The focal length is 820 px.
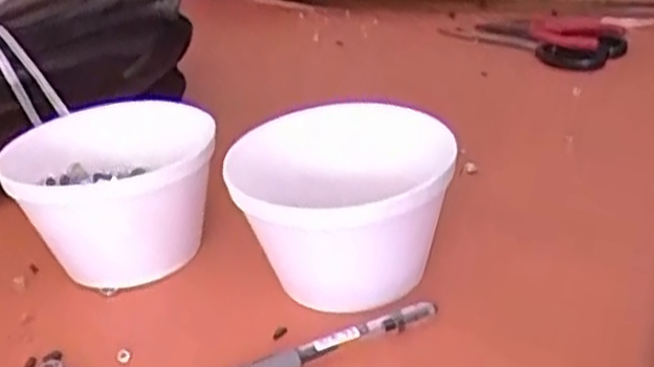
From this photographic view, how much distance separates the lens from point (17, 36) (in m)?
0.596

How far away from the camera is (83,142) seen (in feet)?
1.797

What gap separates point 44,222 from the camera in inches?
19.32

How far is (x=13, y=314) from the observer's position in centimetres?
50.0

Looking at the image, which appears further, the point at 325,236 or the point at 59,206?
the point at 59,206

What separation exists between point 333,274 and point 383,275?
0.087 ft

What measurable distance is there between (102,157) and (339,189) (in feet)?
0.594

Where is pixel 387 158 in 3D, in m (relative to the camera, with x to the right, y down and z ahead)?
(0.033, -0.013, 0.448)

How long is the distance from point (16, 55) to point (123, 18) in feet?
0.266

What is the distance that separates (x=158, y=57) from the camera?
65.9 cm

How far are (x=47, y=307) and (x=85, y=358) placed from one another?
0.060 metres

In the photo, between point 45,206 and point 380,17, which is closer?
point 45,206

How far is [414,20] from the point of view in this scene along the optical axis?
81.4 centimetres

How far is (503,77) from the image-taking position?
708 millimetres

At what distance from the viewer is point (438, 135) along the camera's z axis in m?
0.438

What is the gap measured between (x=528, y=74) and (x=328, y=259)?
12.97 inches

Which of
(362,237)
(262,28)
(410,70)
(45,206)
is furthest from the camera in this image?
(262,28)

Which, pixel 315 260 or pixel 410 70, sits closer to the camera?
pixel 315 260

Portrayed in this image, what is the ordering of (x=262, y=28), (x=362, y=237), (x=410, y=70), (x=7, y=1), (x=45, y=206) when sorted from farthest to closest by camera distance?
1. (x=262, y=28)
2. (x=410, y=70)
3. (x=7, y=1)
4. (x=45, y=206)
5. (x=362, y=237)

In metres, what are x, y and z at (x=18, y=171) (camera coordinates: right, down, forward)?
(-0.182, -0.007, 0.491)

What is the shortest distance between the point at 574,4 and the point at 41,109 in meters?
0.467

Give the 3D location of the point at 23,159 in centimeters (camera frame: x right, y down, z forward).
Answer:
(-18.3, -1.4, 50.4)

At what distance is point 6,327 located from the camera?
490 mm
